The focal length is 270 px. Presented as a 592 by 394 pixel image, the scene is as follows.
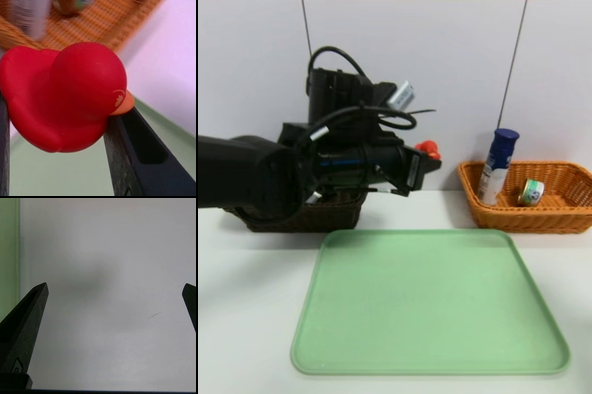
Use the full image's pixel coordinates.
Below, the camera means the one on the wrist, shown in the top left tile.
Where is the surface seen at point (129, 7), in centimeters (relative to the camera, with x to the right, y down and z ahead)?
(4.9, -15.1, 46.9)

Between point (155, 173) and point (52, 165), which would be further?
point (52, 165)

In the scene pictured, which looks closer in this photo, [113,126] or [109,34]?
[113,126]

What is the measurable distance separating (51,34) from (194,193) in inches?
13.90

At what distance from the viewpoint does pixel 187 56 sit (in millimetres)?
448

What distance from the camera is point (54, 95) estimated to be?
93mm

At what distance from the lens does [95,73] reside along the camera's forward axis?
0.09 metres

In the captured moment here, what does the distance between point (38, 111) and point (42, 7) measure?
257 mm

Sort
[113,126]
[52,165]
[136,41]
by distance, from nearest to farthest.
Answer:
[113,126] < [52,165] < [136,41]

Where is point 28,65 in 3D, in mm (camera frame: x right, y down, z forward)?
(-27, -13, 103)

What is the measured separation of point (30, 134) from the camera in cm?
9.4

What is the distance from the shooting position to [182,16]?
0.50 m

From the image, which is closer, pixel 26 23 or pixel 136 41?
pixel 26 23

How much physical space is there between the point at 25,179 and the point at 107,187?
8.9cm

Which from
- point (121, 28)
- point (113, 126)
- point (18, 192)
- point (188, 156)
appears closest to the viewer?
point (113, 126)

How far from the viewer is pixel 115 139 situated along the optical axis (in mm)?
97

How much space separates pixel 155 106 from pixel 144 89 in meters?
0.03

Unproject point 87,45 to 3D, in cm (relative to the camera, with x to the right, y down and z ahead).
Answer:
(-0.4, -1.8, 9.2)

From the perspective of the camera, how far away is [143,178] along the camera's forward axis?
0.08m

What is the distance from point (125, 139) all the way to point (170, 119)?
0.29m

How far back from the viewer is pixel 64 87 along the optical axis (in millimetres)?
90

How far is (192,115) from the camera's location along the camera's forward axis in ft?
1.27

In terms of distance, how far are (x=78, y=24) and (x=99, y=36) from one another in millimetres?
38
